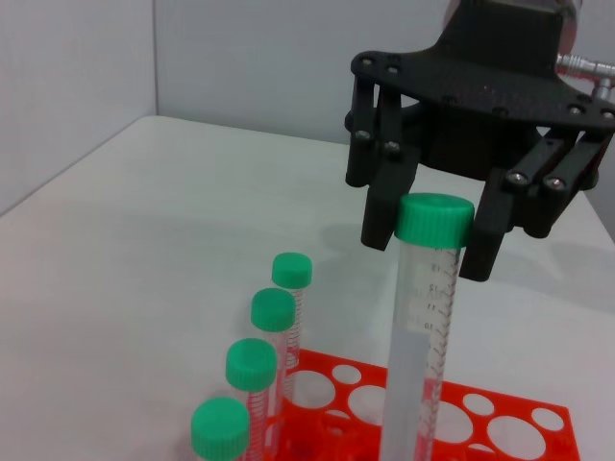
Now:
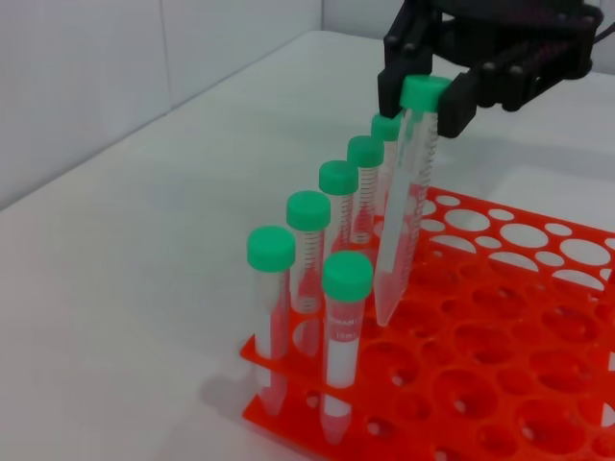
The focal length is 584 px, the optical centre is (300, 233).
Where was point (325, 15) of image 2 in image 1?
[160, 99]
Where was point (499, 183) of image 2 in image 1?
[383, 312]
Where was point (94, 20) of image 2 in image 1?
out of view
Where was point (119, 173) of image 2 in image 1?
out of view
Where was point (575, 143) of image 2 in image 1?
hidden
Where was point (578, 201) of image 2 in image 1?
[468, 327]
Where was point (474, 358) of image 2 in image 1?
out of view
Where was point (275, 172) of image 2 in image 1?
[115, 324]
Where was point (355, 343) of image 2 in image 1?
out of view
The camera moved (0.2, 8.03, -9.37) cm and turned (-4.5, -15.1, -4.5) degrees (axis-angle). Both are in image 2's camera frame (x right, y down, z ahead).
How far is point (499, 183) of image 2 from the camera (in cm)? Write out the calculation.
Same point in image 1: (383, 312)
Lens distortion: small
With the camera's turn undone = (383, 312) rotated by (4.5, 15.1, 4.5) degrees = (543, 283)
Disparity in y = 283 - 183 = 100 px
Pixels from centre = 283 - 233 = 50 px
Depth = (focal length × move down - pixels from centre × move ahead) / disparity = (584 × 8.03 - 50 × (-9.37)) / 100 = (4689.52 - (-468.5)) / 100 = 5158.02 / 100 = 51.6 cm
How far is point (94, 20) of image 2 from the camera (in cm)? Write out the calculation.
Same point in image 1: out of view, so can't triangulate
Depth ≈ 50.5 cm
